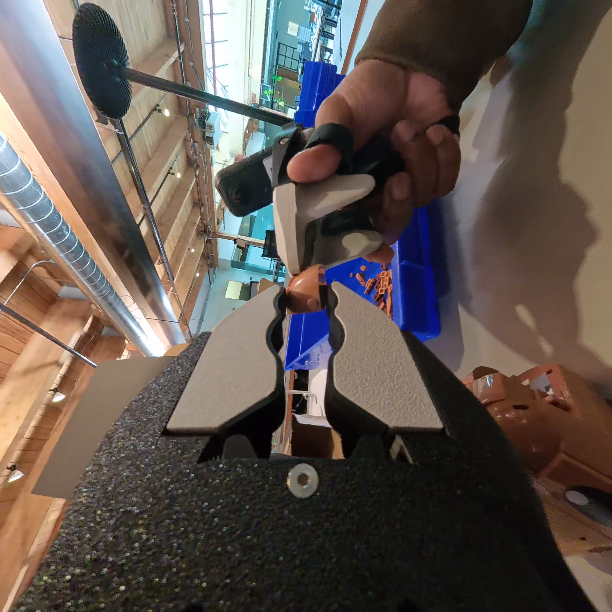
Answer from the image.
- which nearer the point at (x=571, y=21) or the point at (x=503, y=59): The point at (x=571, y=21)
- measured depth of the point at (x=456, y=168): 0.18 metres
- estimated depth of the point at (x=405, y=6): 0.16 metres
